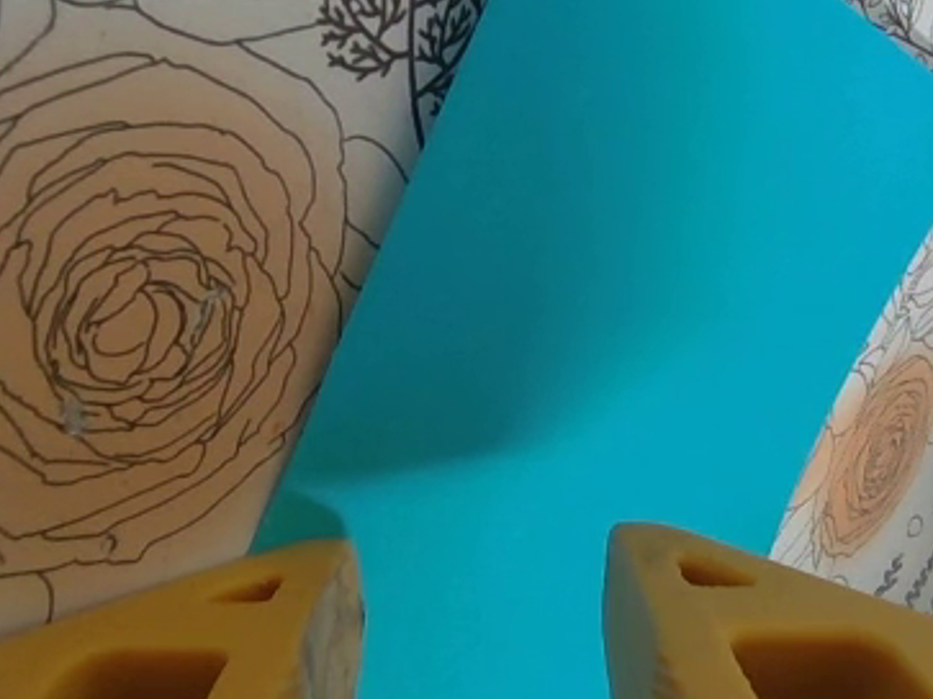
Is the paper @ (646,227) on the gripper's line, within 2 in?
yes
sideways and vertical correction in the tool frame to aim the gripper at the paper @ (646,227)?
1.7 cm right, then 2.5 cm up
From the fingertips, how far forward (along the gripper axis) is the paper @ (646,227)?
2.3 cm
